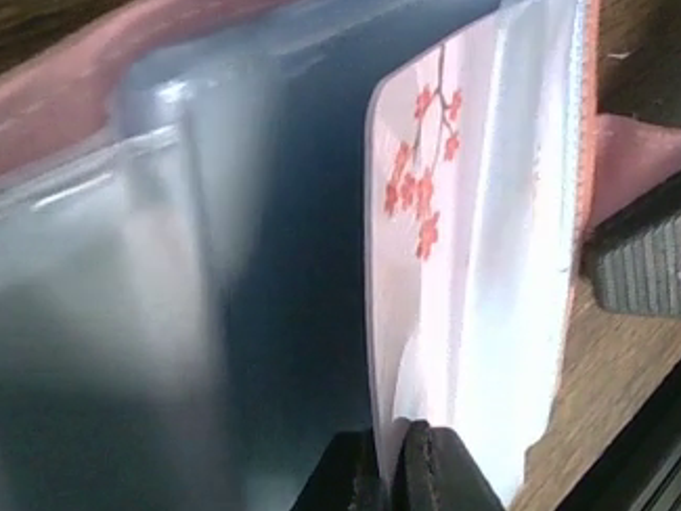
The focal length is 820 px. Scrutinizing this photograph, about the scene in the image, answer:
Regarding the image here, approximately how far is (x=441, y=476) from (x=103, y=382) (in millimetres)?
32

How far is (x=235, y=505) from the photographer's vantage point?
0.100m

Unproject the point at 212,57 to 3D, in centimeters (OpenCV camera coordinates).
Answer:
(-1.1, -1.7, 7.0)

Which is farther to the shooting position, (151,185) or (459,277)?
(459,277)

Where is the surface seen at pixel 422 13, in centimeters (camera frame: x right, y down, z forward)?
(0.9, -2.6, 8.6)

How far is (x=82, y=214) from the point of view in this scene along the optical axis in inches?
2.67

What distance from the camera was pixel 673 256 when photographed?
133 millimetres

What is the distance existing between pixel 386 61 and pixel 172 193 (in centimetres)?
2.8

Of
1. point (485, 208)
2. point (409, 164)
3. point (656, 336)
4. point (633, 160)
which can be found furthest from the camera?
point (656, 336)

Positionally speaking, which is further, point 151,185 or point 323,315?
point 323,315

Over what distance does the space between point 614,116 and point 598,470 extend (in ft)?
0.484

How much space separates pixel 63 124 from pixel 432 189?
0.151ft

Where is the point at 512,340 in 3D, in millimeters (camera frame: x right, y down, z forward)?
(28, 14, 136)

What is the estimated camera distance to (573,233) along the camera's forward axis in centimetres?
13.3

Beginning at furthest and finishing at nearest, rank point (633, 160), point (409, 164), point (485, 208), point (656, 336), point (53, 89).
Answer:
1. point (656, 336)
2. point (633, 160)
3. point (485, 208)
4. point (409, 164)
5. point (53, 89)

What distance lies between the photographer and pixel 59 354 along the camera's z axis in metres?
0.073

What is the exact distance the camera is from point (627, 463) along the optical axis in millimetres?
259

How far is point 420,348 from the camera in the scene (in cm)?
10.6

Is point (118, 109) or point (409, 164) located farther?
point (409, 164)

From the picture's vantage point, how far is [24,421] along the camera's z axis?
73 mm

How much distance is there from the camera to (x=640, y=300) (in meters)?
0.140

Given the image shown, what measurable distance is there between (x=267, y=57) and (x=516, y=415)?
9.6 cm
